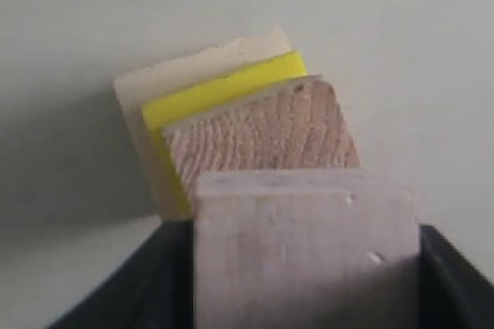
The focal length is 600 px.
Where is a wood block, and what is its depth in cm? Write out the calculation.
Pixel: (285, 127)
Endpoints: (169, 150), (344, 119)
Apparent size = sqrt((344 - 169)^2 + (150 - 119)^2) = 178 px
Real size: about 4.9 cm
Distance from the camera = focal length * real size / apparent size = 600 * 4.9 / 178 = 16.5 cm
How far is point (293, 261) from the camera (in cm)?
10.1
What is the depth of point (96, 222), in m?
0.337
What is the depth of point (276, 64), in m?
0.217
